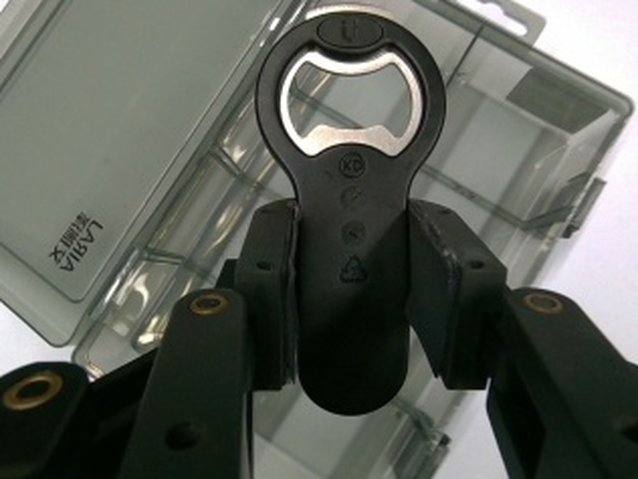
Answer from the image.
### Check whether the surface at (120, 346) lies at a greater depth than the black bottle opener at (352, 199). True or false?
True

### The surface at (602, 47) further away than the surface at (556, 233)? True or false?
True

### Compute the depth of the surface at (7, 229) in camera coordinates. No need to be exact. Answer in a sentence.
I'd estimate 21 centimetres.

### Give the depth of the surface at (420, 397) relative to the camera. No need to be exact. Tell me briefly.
19 centimetres, roughly.

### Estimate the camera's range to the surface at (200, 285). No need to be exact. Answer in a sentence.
It's roughly 20 centimetres from the lens.

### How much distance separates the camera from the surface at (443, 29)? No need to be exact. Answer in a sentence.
It's 18 centimetres away.

